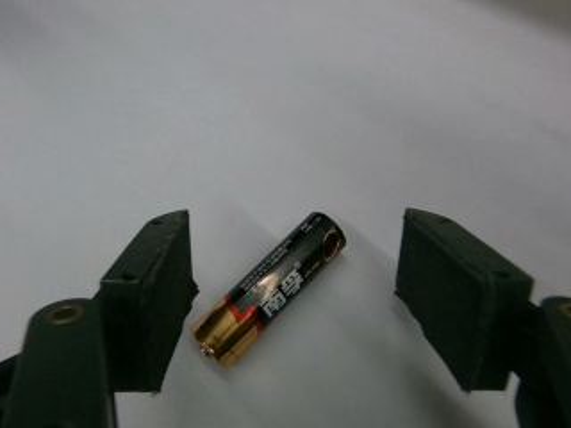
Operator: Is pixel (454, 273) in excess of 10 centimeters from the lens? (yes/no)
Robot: no
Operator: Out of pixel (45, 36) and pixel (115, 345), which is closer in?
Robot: pixel (115, 345)
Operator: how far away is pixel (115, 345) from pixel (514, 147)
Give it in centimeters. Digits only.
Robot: 13.5
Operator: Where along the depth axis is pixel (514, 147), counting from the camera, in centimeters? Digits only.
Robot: 13.5
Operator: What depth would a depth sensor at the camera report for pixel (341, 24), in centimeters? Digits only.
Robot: 17.1
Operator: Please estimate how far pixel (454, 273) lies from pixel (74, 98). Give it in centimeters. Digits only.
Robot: 15.6
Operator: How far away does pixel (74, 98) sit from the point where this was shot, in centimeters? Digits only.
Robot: 15.6
